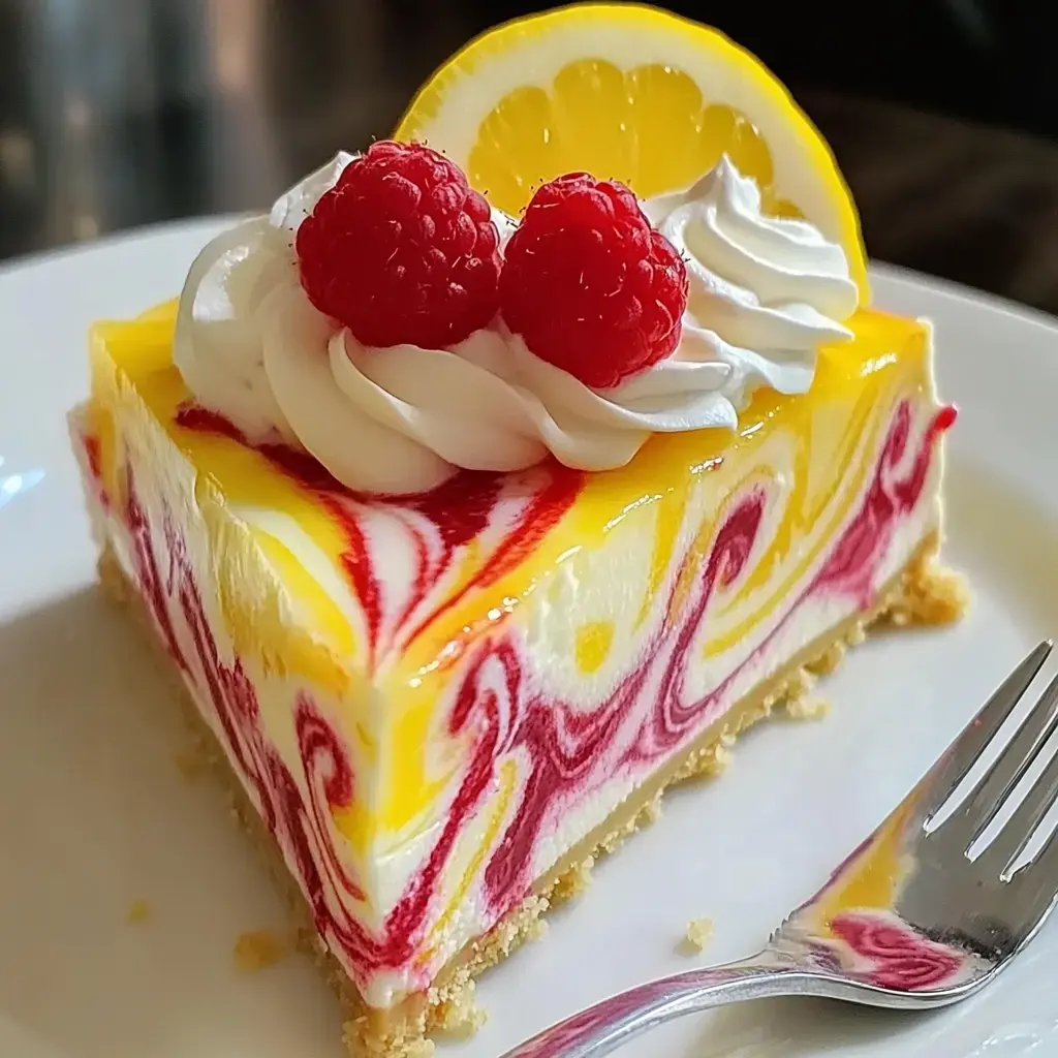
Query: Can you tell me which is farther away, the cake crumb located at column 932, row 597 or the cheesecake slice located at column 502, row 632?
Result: cake crumb
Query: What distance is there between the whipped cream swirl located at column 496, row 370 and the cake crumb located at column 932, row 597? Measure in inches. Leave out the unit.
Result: 3.1
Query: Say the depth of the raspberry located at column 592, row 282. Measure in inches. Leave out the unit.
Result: 8.5
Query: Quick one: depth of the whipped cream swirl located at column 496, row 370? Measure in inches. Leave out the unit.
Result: 8.8
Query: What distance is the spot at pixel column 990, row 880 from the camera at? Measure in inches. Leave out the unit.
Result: 8.8
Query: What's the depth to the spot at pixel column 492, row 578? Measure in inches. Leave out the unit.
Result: 8.3
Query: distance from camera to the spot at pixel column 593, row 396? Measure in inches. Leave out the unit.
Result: 8.7
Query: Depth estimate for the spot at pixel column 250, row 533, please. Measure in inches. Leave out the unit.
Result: 8.4
